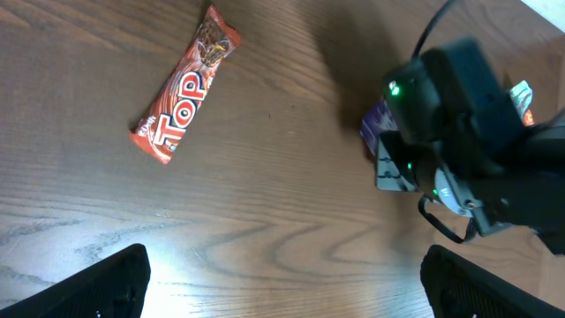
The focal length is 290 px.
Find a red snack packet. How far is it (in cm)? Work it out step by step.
Pixel: (157, 135)
Opposite edges: (147, 151), (226, 24)
Apparent size = √((226 − 147)² + (151 − 24)²) = 150 px
Physical size ≈ 16.9 cm
Depth = focal length × physical size ÷ apparent size = 290 × 16.9 ÷ 150 = 32.7 cm
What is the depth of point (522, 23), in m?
0.659
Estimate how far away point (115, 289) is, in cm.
7.9
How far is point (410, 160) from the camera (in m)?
0.289
